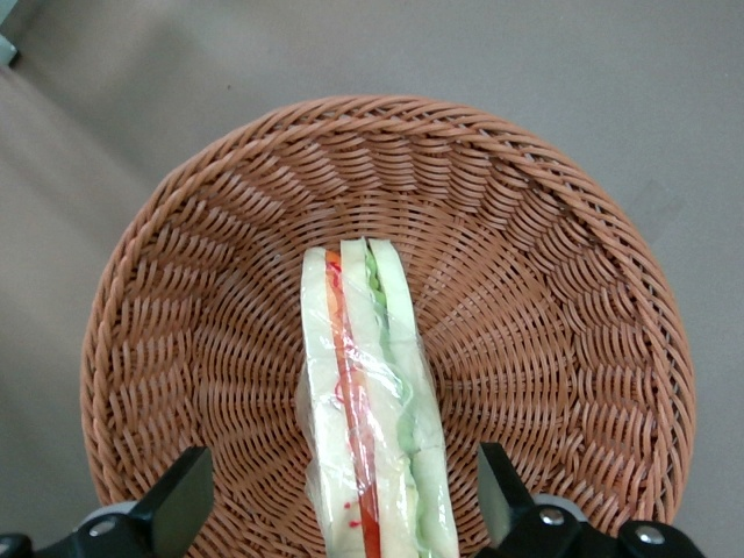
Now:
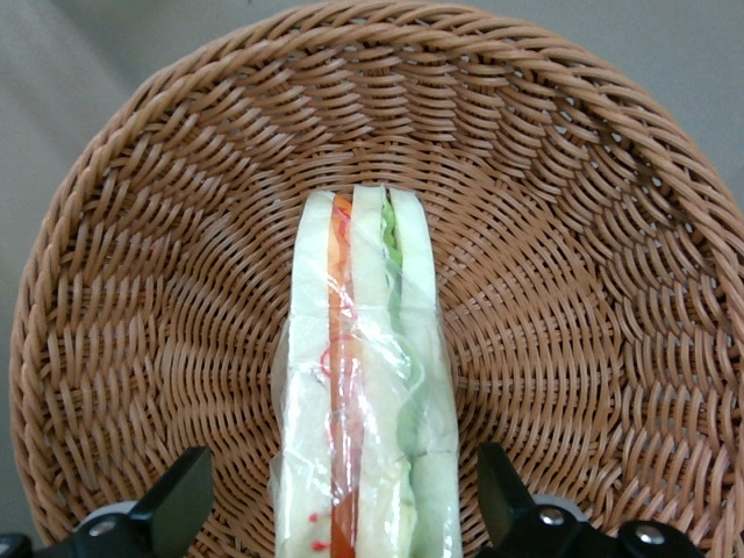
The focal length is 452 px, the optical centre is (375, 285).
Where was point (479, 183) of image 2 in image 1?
[441, 221]
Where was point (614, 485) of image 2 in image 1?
[579, 448]
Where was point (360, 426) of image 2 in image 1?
[371, 436]
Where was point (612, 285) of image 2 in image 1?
[557, 290]
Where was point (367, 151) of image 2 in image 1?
[346, 206]
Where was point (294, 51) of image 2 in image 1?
[279, 145]
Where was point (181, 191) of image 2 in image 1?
[198, 259]
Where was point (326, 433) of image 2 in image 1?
[347, 445]
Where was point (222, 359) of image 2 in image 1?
[250, 392]
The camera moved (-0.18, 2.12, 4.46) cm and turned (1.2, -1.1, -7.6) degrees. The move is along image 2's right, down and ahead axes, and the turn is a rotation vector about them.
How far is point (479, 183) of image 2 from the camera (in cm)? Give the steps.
Same point in image 1: (441, 221)
Lens distortion: small
Without the rotation = (441, 221) rotated by (-1.2, 1.1, 7.6) degrees = (457, 240)
Shift in y = 240 - 183 = 57 px
Pixels from centre = 240 - 285 = -45 px
Depth = (focal length * move down - pixels from centre * move ahead) / shift = (452 * 2.12 - (-45) * 4.46) / 57 = (958.24 - (-200.7)) / 57 = 1158.94 / 57 = 20.3 cm
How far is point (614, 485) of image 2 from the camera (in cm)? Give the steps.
Same point in image 1: (579, 448)
Lens distortion: small
Without the rotation = (579, 448) rotated by (-1.2, 1.1, 7.6) degrees = (567, 487)
Shift in x = 567 - 614 = -47 px
Pixels from centre = 567 - 375 = 192 px
Depth = (focal length * move right - pixels from centre * move ahead) / shift = (452 * (-0.18) - 192 * 4.46) / (-47) = (-81.36 - 856.32) / (-47) = -937.68 / (-47) = 20.0 cm
